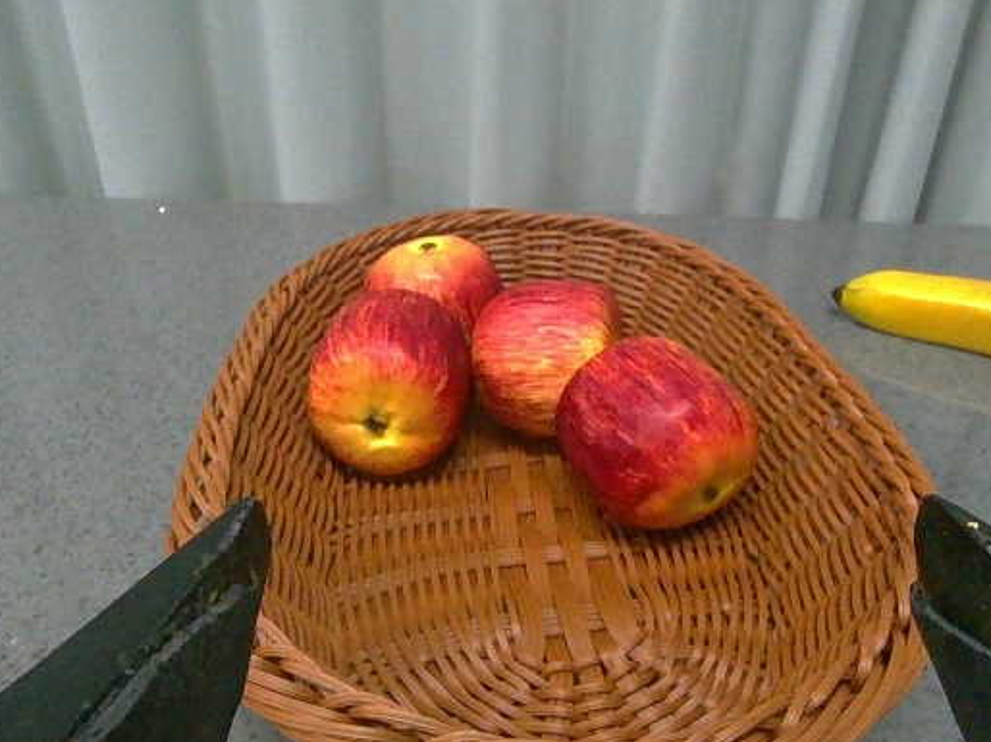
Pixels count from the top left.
left-right and up-down from the gripper axis to the apple basket @ (531, 723): Left: 0.1 inches, down: 5.4 inches.
the apples @ (658, 434) camera depth: 10.4 inches.
remaining TCP advance to the apple basket @ (531, 723): 2.4 inches.
TCP lateral offset to the apples @ (658, 434): Right: 1.6 inches.
